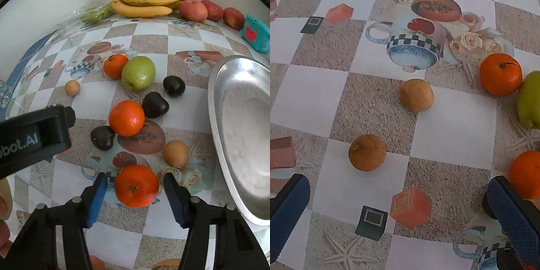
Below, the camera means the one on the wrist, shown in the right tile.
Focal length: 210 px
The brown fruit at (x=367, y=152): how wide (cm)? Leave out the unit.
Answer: 3
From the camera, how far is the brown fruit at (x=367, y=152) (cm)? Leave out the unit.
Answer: 14
